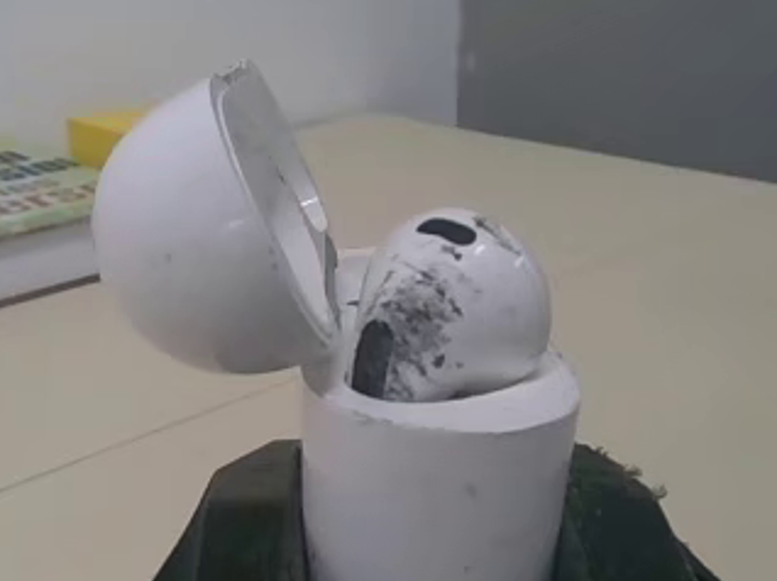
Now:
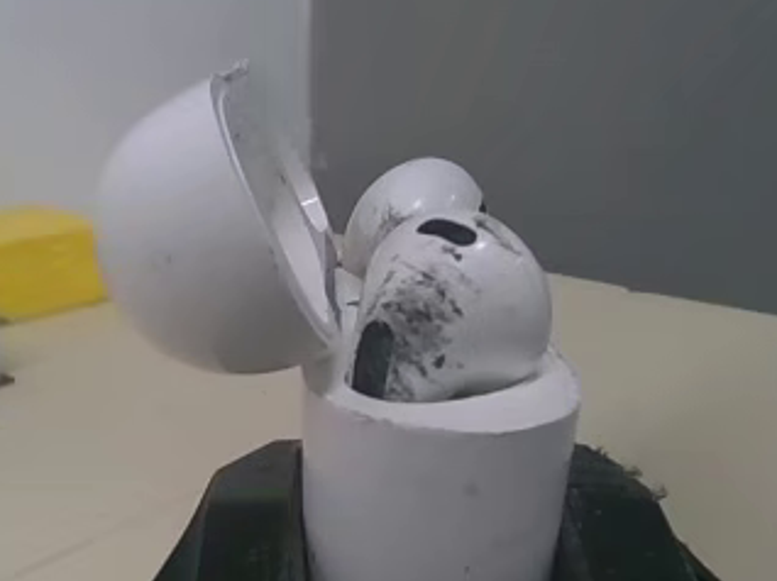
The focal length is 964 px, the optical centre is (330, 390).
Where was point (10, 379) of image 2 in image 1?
hidden
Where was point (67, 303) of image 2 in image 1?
hidden
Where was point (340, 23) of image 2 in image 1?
out of view
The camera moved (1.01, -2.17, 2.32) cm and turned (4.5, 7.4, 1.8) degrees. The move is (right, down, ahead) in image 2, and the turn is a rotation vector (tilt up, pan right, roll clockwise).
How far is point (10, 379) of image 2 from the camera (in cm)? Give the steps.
Match in image 1: hidden, so can't triangulate
Estimated depth ≈ 47.1 cm
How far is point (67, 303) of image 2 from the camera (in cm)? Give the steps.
Match in image 1: hidden, so can't triangulate
Estimated depth ≈ 57.7 cm
